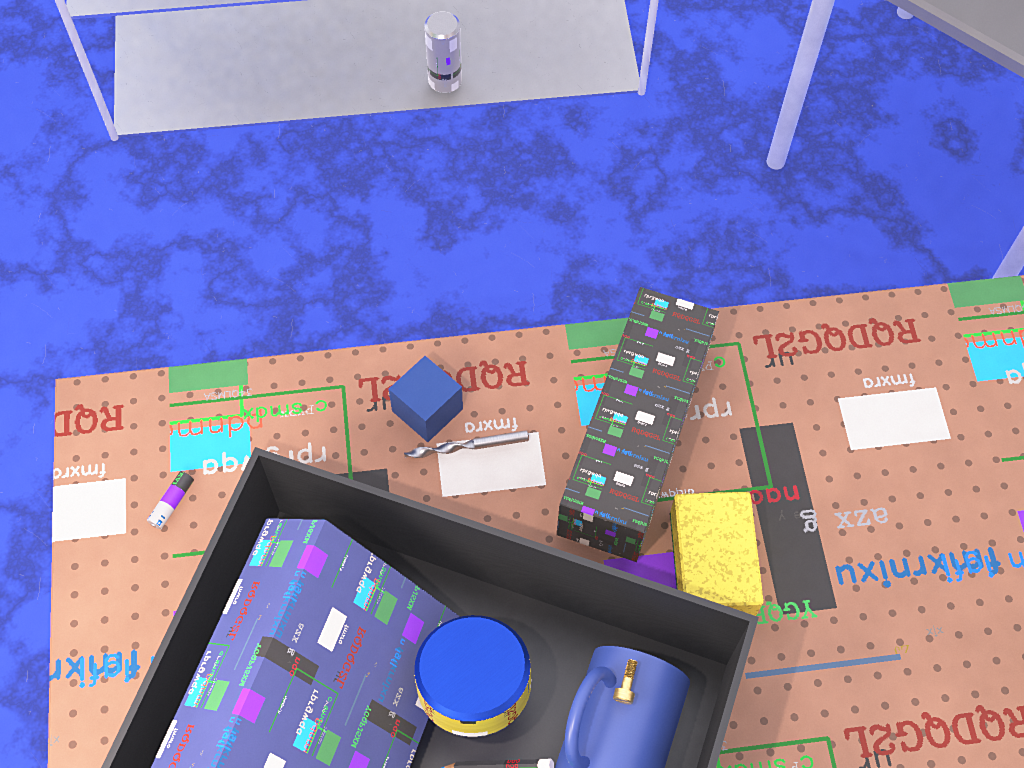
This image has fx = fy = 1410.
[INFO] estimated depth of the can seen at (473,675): 1024 millimeters
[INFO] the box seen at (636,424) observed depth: 1151 millimeters
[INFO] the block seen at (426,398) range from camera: 1190 millimeters
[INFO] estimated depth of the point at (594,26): 2276 millimeters
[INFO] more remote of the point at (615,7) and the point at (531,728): The point at (615,7)
